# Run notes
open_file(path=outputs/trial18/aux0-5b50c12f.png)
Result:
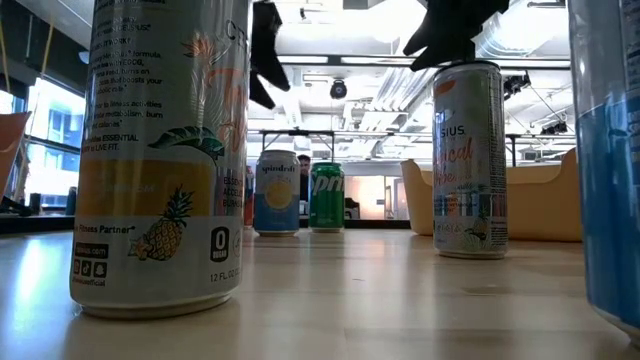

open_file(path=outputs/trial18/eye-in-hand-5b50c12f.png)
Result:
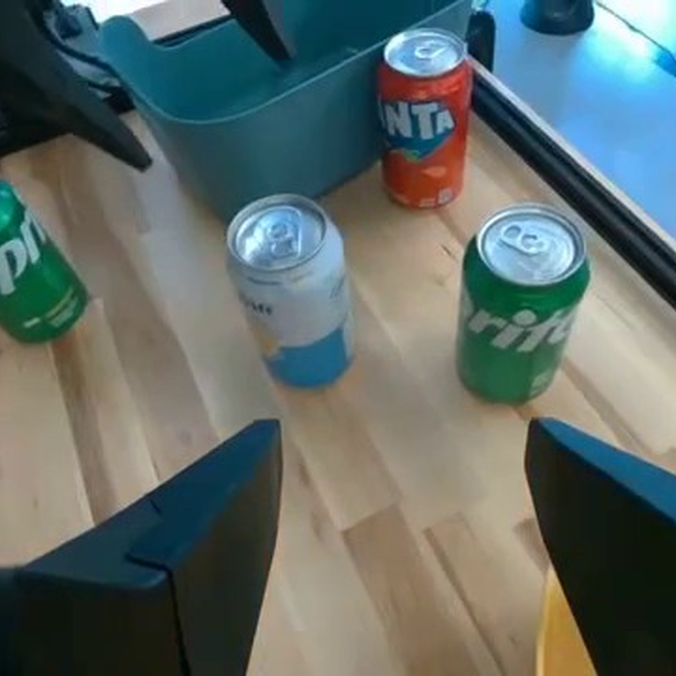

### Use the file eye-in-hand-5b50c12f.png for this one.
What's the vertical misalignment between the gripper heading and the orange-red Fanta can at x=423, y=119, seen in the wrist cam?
5.0 cm up

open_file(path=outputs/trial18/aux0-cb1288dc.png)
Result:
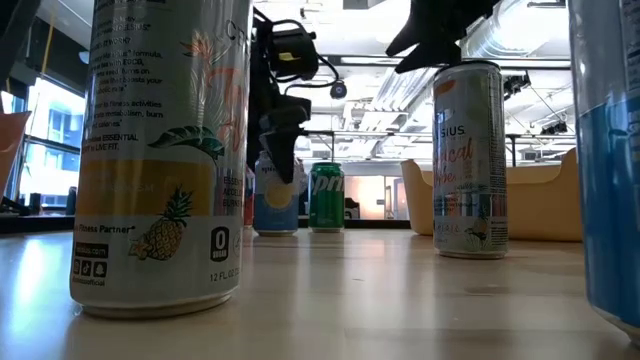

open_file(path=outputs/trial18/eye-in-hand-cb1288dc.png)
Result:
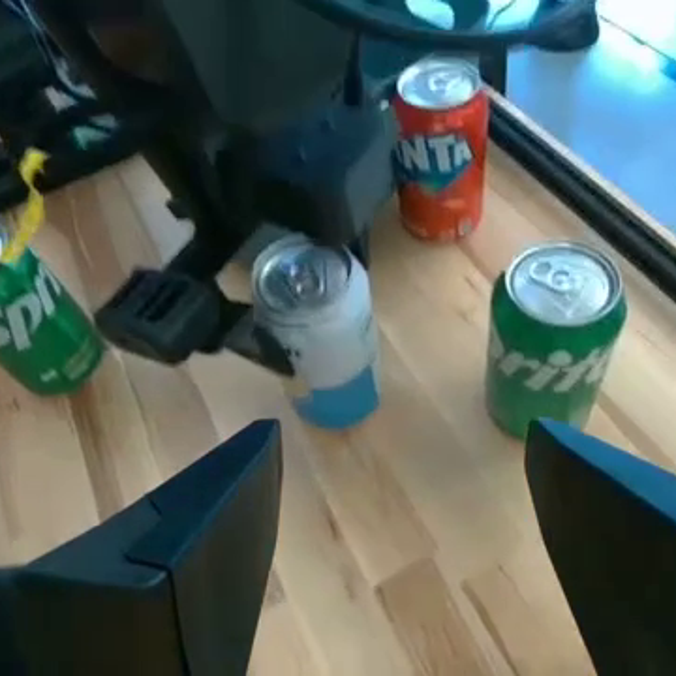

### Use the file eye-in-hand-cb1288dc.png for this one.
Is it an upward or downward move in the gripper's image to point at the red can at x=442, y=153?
up

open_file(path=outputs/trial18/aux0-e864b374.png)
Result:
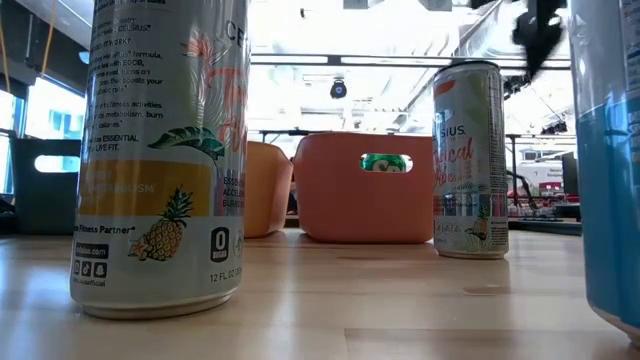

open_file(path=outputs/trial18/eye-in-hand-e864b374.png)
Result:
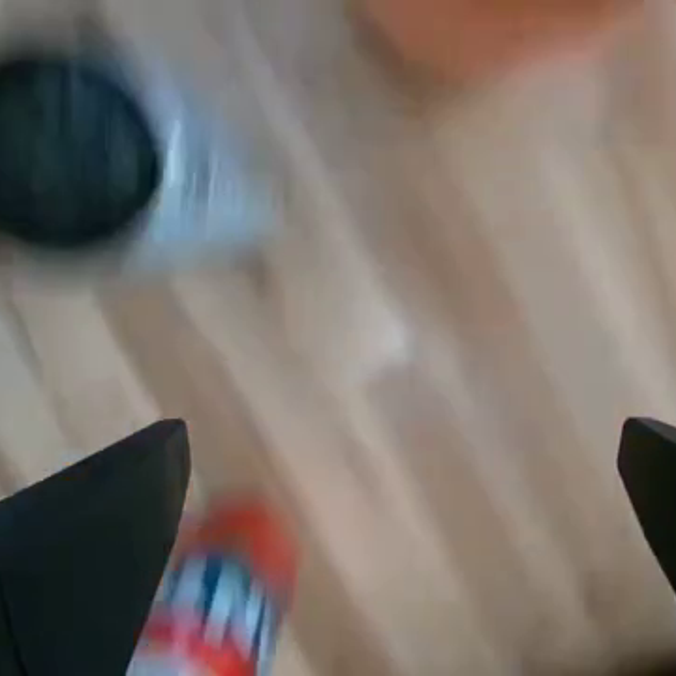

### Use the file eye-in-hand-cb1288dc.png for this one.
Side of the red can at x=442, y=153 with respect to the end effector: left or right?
right

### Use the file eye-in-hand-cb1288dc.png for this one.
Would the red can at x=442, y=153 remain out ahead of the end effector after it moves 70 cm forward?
no

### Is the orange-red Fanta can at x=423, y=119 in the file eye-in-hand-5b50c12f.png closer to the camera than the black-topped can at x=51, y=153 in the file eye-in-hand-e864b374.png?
no

